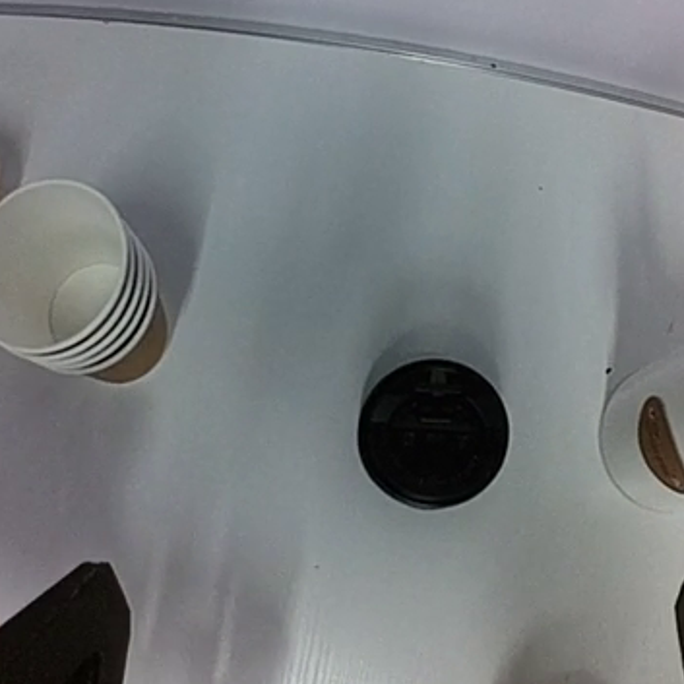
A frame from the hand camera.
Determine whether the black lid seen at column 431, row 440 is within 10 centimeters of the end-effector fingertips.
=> no
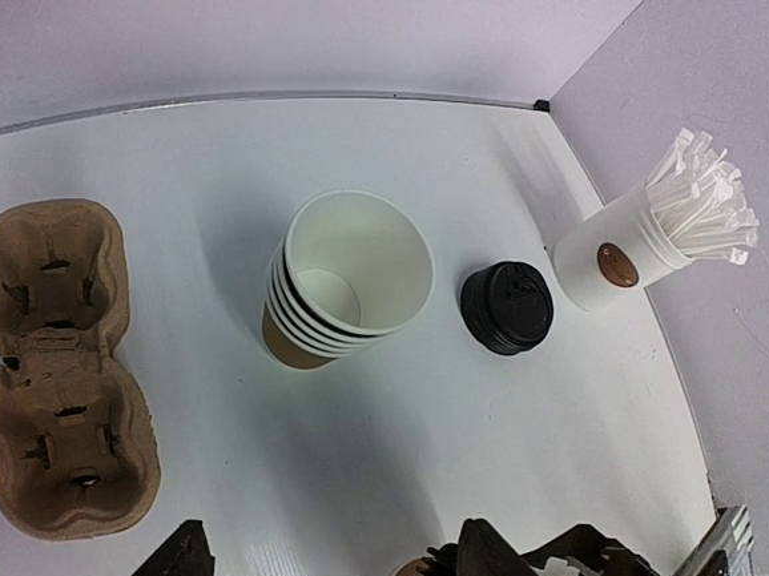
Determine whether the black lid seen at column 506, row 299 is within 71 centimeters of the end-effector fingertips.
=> yes
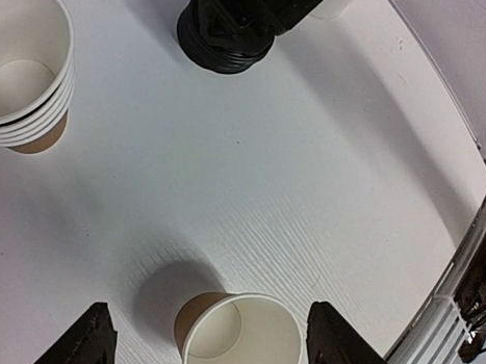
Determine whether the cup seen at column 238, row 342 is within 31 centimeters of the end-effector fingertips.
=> yes
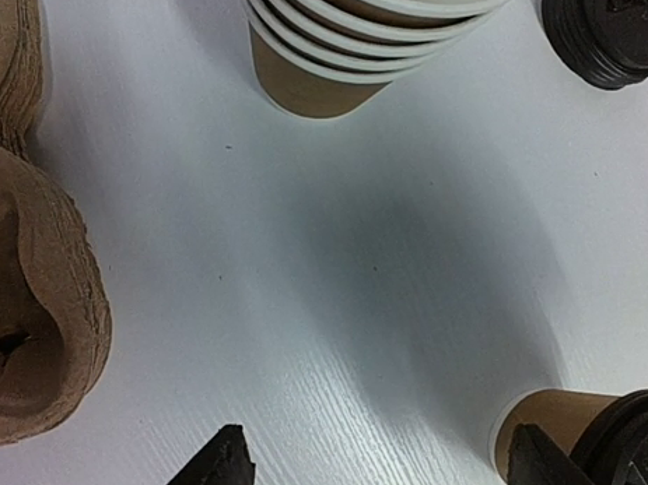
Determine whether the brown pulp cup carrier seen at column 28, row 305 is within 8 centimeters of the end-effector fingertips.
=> no
